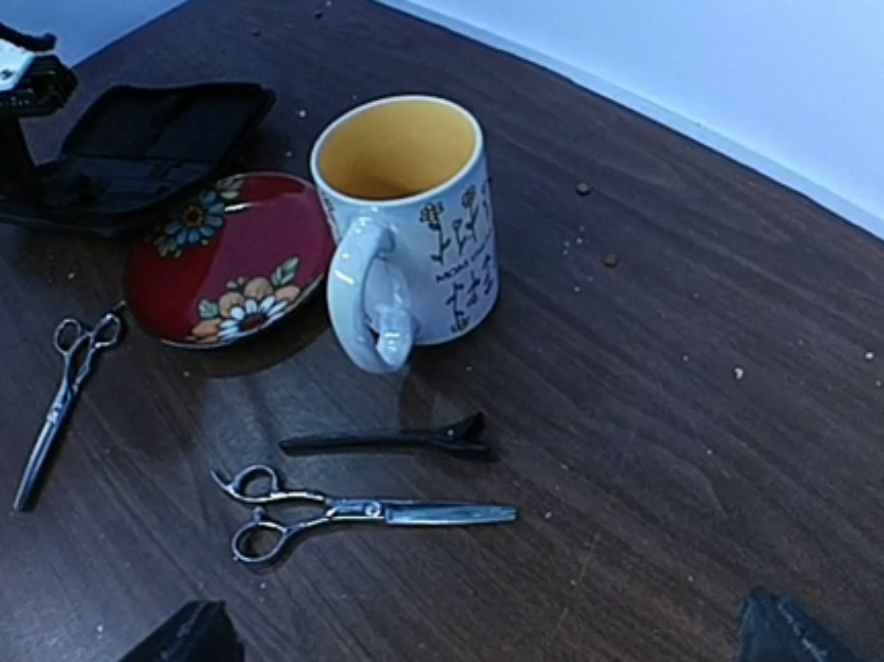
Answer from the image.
- Which direction should the scissors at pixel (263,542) be nudged, right or left, to bring it sideways toward the mug in the picture?
- right
- Pushing the scissors over toward the mug: left or right, camera view?
- right
